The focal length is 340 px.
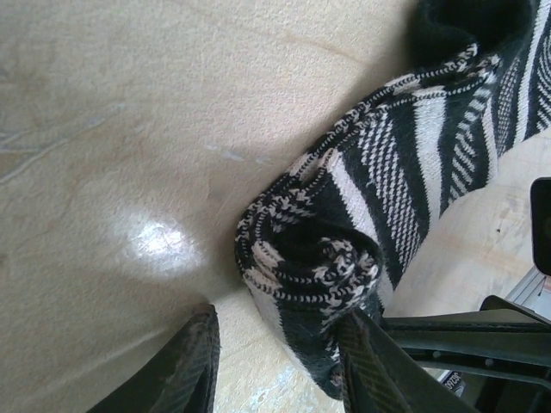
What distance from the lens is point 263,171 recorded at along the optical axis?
0.093 metres

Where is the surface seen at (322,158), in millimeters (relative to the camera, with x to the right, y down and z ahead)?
(14, -13, 96)

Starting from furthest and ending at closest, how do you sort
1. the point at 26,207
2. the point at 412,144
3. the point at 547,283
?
1. the point at 547,283
2. the point at 412,144
3. the point at 26,207

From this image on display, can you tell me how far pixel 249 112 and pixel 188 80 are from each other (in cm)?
1.8

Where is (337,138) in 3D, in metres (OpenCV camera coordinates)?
(0.019, -0.019, 0.098)

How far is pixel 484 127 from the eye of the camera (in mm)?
122

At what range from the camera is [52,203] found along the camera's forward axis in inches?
2.49

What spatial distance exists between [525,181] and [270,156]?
0.262 metres

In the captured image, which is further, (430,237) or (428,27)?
(430,237)

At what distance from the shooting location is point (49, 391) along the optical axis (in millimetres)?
73

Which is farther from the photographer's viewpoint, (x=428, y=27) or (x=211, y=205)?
(x=428, y=27)

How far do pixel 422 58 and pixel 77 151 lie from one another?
116mm

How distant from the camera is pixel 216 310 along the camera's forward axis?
9.7 cm

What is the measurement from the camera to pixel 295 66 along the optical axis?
0.090 m

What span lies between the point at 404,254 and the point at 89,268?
4.51 inches

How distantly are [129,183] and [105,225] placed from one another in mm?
10

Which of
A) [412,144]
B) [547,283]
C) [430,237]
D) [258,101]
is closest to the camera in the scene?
[258,101]

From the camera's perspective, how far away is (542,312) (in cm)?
47.9

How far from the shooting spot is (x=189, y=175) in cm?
8.0

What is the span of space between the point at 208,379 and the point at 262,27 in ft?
0.286

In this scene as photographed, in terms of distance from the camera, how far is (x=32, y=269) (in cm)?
6.4

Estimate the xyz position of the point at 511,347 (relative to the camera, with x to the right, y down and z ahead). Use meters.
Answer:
(0.078, 0.047, 0.108)
